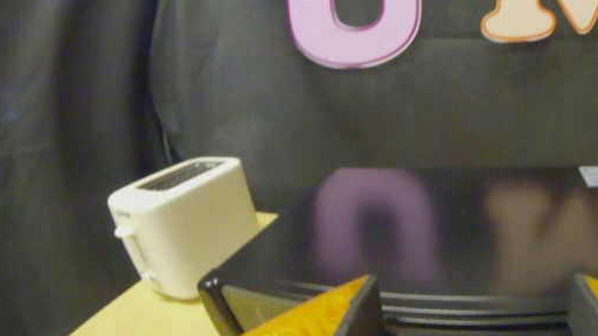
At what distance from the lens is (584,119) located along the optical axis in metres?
0.47

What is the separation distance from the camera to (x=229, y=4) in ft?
2.37

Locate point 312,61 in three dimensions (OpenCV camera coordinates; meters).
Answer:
(0.015, -0.216, 0.675)

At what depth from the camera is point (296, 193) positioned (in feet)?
2.62

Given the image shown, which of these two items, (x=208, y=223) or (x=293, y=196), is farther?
(x=293, y=196)

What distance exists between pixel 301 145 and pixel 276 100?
10.9 cm

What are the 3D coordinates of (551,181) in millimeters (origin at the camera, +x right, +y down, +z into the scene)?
(189, 15, 245)

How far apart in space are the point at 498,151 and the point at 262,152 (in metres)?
0.47

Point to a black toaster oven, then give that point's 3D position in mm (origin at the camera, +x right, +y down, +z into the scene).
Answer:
(494,226), at (113, 43, 204)

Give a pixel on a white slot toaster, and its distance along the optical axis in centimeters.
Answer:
(185, 221), 50.5 centimeters

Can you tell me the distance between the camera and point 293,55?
27.17 inches

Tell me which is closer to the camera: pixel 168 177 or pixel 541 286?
pixel 541 286

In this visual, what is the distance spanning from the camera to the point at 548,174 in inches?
10.17

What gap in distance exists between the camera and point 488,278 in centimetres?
15.9

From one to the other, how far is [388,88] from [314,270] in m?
0.49

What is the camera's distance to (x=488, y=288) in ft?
0.50

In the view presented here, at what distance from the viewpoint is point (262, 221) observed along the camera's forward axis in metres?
0.81

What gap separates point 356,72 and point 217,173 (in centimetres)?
30.1

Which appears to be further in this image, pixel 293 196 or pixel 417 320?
pixel 293 196
